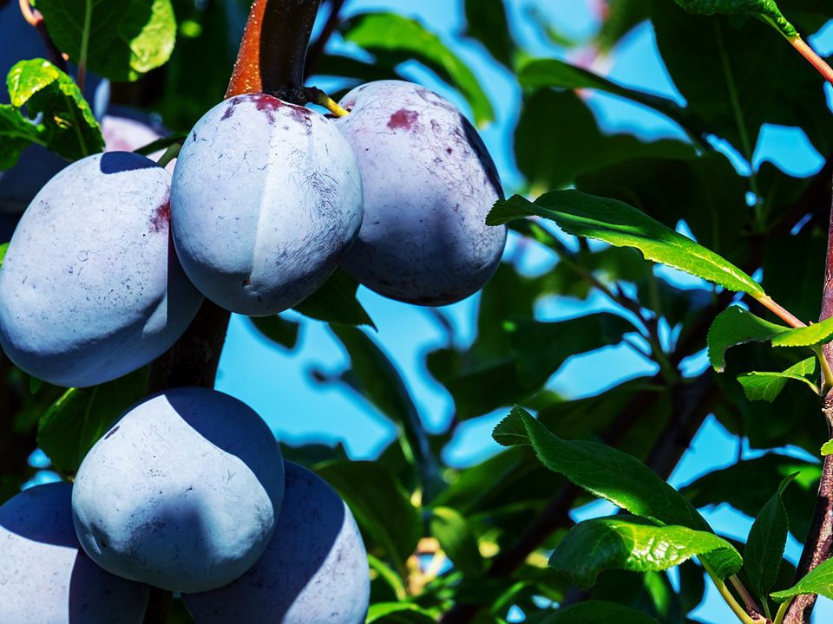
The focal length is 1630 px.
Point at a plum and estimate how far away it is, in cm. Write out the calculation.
Pixel: (263, 203)
Edge pixels: (249, 314), (277, 99)
Apparent size = sqrt((277 - 249)^2 + (314 - 99)^2) = 217 px
Physical size: about 4.8 cm
Depth = focal length * physical size / apparent size = 1630 * 4.8 / 217 = 36.1 cm
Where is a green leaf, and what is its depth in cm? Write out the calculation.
Pixel: (626, 232)
Edge pixels: (499, 201), (762, 289)
Apparent size = sqrt((762 - 499)^2 + (289 - 201)^2) = 277 px
Physical size: about 6.5 cm
Depth = focal length * physical size / apparent size = 1630 * 6.5 / 277 = 38.2 cm
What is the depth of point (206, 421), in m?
0.375
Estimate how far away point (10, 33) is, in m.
0.479
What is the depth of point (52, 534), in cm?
39.1
